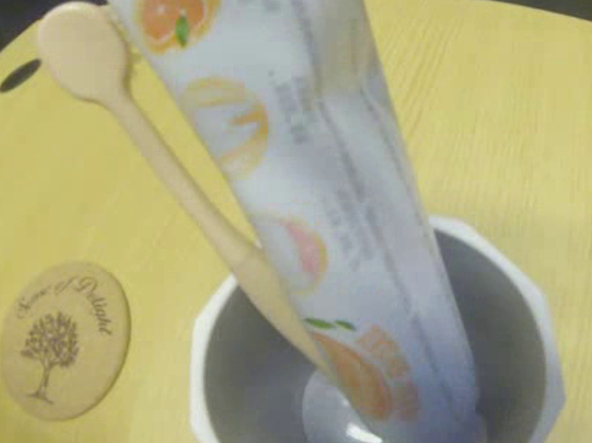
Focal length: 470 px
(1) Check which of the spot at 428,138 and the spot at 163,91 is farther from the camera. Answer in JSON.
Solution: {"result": "spot at 163,91"}
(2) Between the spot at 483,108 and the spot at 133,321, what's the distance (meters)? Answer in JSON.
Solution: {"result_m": 0.241}
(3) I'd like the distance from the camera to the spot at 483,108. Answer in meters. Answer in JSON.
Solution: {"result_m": 0.259}
